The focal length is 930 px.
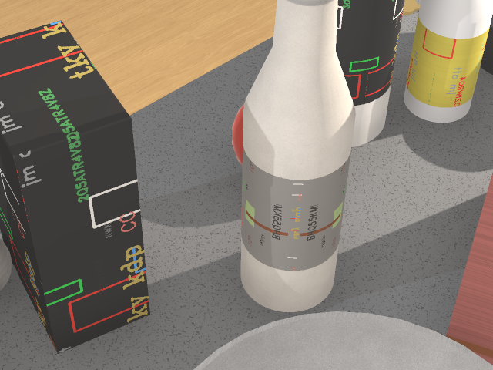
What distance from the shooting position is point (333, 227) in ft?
1.749

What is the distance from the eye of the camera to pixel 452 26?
638 millimetres

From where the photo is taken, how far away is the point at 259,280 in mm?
560

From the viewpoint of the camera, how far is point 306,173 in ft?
1.598

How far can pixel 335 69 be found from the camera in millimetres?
466

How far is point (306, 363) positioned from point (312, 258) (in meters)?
0.069

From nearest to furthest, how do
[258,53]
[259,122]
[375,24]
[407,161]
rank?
[259,122]
[375,24]
[407,161]
[258,53]

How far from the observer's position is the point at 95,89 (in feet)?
1.541

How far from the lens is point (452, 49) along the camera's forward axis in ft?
2.137

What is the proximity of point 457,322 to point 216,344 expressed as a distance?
14.4 centimetres

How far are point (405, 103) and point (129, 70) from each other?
1343 millimetres

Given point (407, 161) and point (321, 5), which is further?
point (407, 161)

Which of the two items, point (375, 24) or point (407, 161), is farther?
point (407, 161)

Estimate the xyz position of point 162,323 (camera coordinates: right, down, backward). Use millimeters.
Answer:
(-51, 84, -565)

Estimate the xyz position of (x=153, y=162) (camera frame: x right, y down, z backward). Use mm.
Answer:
(-67, -16, -664)

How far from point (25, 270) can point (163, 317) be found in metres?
0.088

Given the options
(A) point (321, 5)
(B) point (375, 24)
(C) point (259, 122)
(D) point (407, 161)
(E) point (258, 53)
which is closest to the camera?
(A) point (321, 5)

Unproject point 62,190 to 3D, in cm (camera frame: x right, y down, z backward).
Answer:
(-9.2, 0.2, -46.3)

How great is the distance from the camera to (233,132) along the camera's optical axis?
63.0 centimetres

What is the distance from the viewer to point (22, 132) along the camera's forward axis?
44.6cm

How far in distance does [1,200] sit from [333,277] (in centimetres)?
20.7

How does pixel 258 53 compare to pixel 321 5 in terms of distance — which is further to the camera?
pixel 258 53

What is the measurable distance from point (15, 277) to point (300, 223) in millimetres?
195
